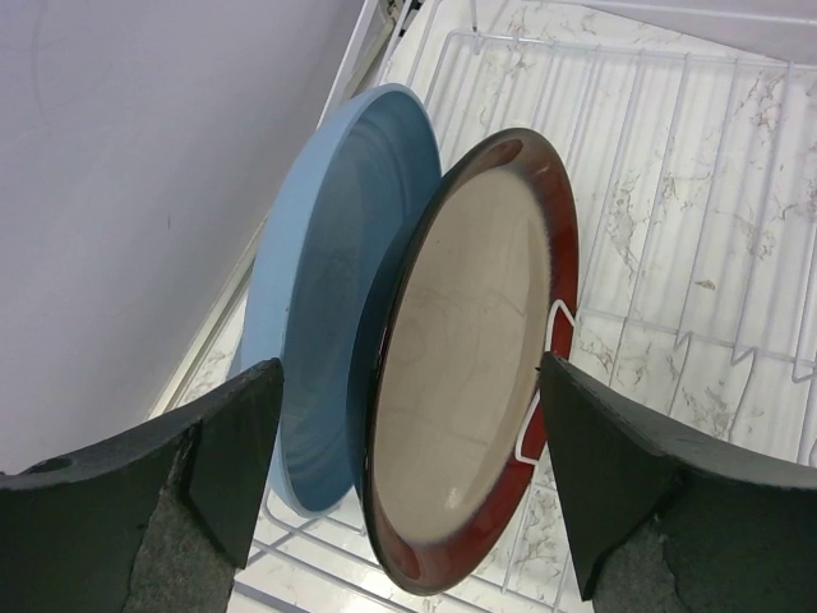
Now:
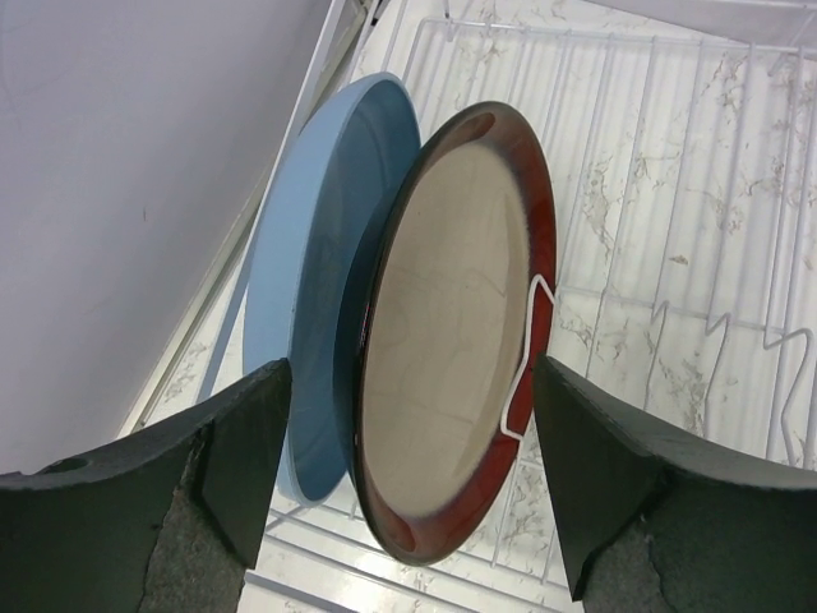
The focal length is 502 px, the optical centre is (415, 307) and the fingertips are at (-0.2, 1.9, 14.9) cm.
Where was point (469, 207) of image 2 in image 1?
[490, 233]
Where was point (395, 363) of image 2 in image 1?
[411, 380]
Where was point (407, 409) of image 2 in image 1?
[421, 427]
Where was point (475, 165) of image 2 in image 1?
[500, 190]
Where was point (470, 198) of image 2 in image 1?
[492, 224]
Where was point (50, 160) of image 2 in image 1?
[78, 170]
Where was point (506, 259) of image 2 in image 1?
[526, 281]
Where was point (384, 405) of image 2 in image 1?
[398, 422]
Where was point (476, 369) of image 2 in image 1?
[492, 393]
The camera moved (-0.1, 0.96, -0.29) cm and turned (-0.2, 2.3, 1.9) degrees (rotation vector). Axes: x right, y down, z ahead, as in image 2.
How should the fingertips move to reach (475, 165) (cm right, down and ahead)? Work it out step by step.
Match in image 1: (500, 190)
Lens distortion: small
Corrected for the turn = (500, 190) rotated by (0.2, -2.3, -1.9) degrees = (476, 186)
Parallax in y = 186 - 165 = 21 px
Pixels from centre = 186 - 307 = -121 px
Depth = (focal length × move down - pixels from centre × move ahead) / parallax = (502 × 0.96 - (-121) × (-0.29)) / 21 = (481.92 - 35.09) / 21 = 446.83 / 21 = 21.3 cm
Right of the camera = (x - centre x) × depth / focal length = (475 - 415) × 21.3 / 502 = 2.5 cm
Down from the camera = (y - centre y) × depth / focal length = (165 - 307) × 21.3 / 502 = -6.0 cm
From the fingertips = (right, down, depth) - fingertips = (2.5, -6.0, 21.3) - (-0.2, 1.9, 14.9) = (2.7, -7.9, 6.4) cm
Between the fingers? no
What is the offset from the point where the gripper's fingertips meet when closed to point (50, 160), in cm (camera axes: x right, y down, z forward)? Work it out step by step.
Match in image 1: (78, 170)
Lens distortion: small
Corrected for the turn = (78, 170) rotated by (0.2, -2.3, -1.9) degrees = (43, 176)
Parallax in y = 176 - 160 = 16 px
Pixels from centre = 176 - 307 = -131 px
Depth = (focal length × move down - pixels from centre × move ahead) / parallax = (502 × 0.96 - (-131) × (-0.29)) / 16 = (481.92 - 37.99) / 16 = 443.93 / 16 = 27.7 cm
Right of the camera ≈ -20.4 cm
Down from the camera ≈ -8.3 cm
From the fingertips = (right, down, depth) - fingertips = (-20.4, -8.3, 27.7) - (-0.2, 1.9, 14.9) = (-20.2, -10.2, 12.8) cm
Between the fingers? no
